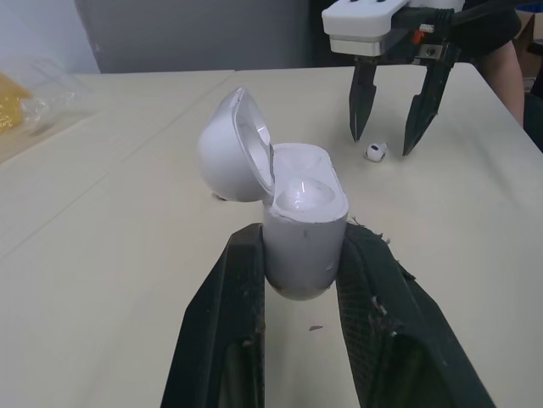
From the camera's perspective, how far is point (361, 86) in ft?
0.965

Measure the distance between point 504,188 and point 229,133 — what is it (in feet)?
0.926

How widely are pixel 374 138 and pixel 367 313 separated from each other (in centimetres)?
30.4

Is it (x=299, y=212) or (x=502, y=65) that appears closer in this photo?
(x=299, y=212)

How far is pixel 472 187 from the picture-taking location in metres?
0.272

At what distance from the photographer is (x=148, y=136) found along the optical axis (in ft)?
1.356

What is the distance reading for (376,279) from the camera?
0.067 metres

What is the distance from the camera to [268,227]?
0.080 metres

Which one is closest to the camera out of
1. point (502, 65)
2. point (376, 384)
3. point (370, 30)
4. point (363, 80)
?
point (376, 384)

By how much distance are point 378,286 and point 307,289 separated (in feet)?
0.079

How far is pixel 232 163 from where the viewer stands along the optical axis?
0.073 metres

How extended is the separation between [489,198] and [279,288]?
0.244 metres

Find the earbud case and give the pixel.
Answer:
[303,242]

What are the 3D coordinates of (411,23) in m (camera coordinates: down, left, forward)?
(-0.115, -0.088, 0.207)

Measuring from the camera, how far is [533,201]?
0.838 feet

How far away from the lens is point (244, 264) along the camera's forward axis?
7.3 centimetres

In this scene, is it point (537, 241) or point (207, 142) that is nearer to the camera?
point (207, 142)

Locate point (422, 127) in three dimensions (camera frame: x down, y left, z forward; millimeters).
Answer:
(-65, -126, 274)
